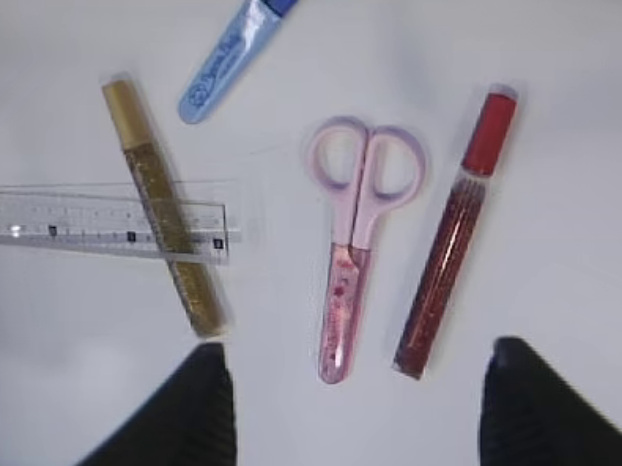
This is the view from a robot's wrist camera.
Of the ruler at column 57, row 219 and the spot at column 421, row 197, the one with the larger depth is the ruler at column 57, row 219.
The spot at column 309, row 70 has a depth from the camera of thirty-four centimetres.
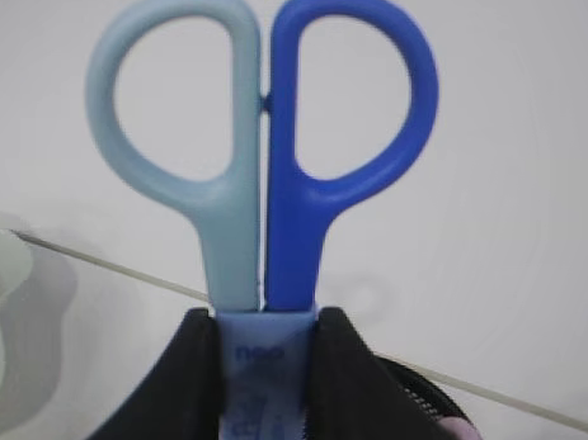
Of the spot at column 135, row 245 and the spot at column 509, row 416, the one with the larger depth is the spot at column 135, row 245.
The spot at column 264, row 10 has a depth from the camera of sixty-two centimetres.
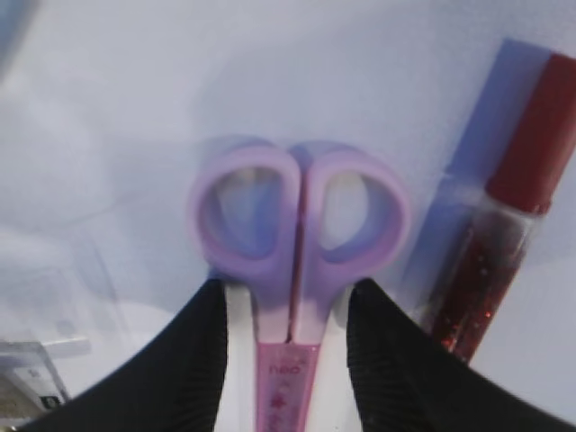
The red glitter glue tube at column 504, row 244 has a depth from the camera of ten centimetres.
